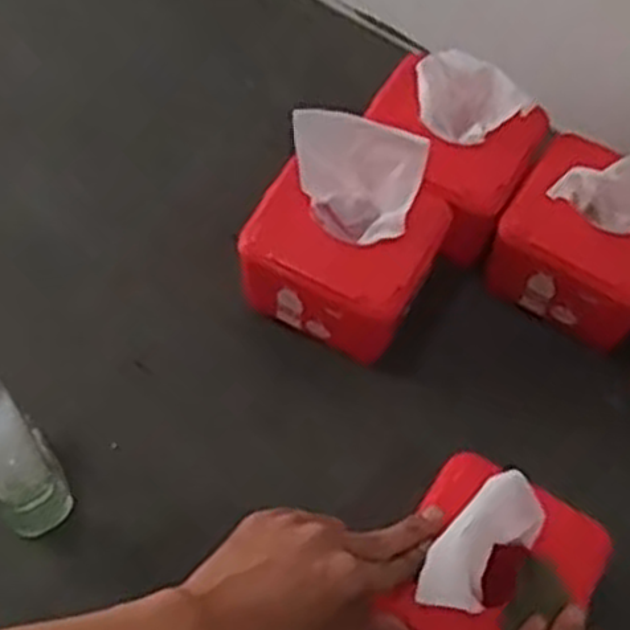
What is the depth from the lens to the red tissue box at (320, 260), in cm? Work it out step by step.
Edges: (394, 129), (302, 333)
Physical size across the view ≈ 16.6 cm
Apparent size = √((394 - 302)² + (333 - 129)²) = 224 px
Focal length ≈ 990 px
Depth = focal length · physical size / apparent size = 990 · 16.6 / 224 = 73.4 cm
